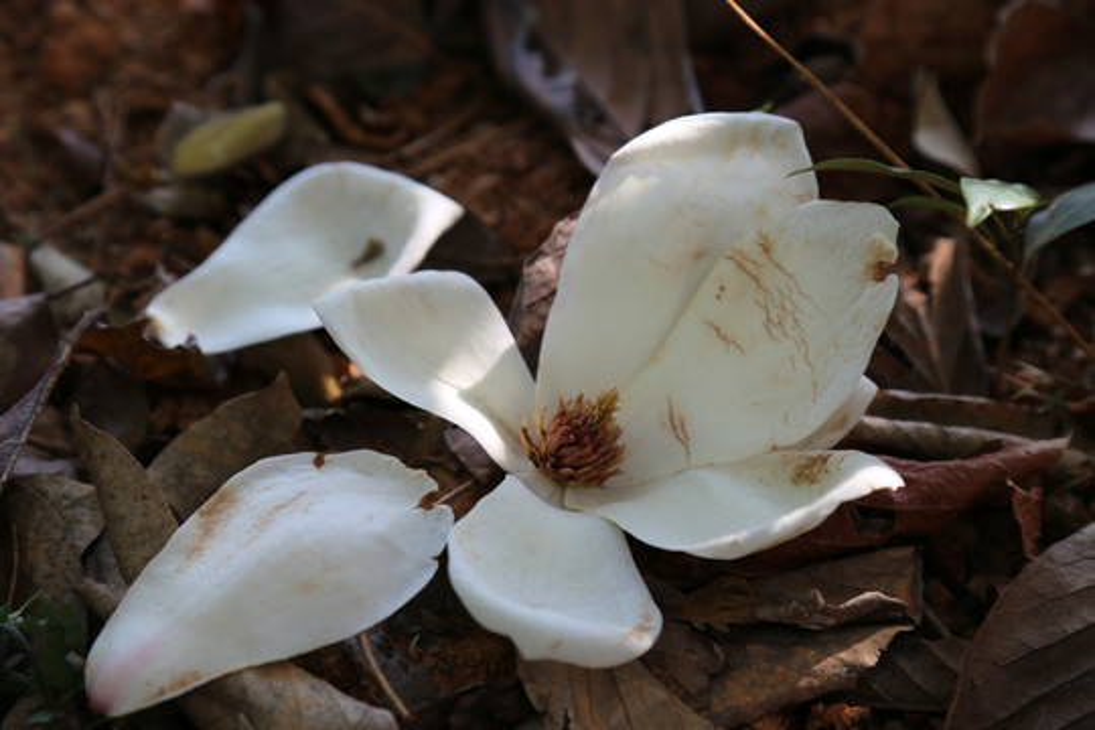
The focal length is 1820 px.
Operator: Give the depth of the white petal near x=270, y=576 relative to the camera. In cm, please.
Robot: roughly 38.7 centimeters
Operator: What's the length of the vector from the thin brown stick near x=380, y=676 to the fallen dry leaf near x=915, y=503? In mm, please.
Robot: roughly 131 millimeters
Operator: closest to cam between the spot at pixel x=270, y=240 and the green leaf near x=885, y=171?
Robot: the green leaf near x=885, y=171
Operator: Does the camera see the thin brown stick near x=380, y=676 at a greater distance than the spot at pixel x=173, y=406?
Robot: no
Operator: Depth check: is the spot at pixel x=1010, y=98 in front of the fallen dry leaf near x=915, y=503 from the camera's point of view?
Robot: no
